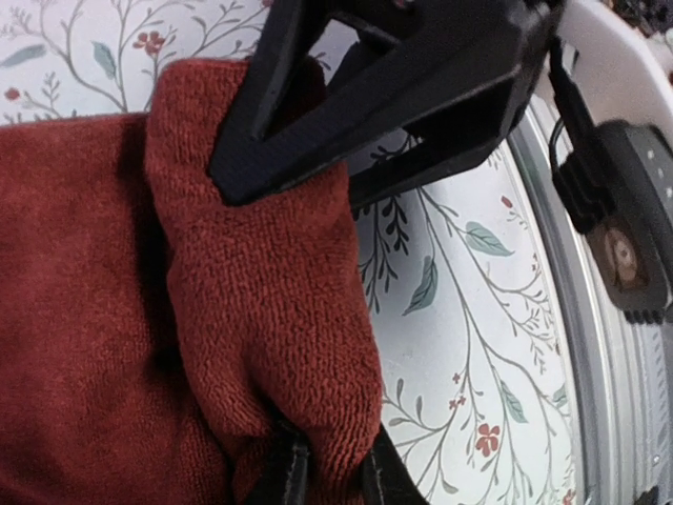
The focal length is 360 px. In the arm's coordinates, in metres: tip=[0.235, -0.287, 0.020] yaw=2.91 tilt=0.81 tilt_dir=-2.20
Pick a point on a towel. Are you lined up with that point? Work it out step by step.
Towel: pixel (141, 349)
Where the gripper would land, going straight down: (334, 428)
Error right in the image ≈ -0.056 m
Error up in the image ≈ 0.021 m
Image right, in the arm's axes = (cos(yaw), sin(yaw)) = (cos(2.91), sin(2.91)) = (-0.973, 0.230)
Image up, in the arm's axes = (-sin(yaw), cos(yaw)) = (-0.230, -0.973)
Move = error right · image right + error up · image up = -0.056 · (-0.973, 0.230) + 0.021 · (-0.230, -0.973) = (0.050, -0.033) m
New position = tip + move = (0.235, -0.287) + (0.050, -0.033) = (0.285, -0.320) m
Length of the move = √(0.050² + (-0.033)²) = 0.060 m
Lined up (within 0.02 m)? 0.060 ≥ 0.02, so no
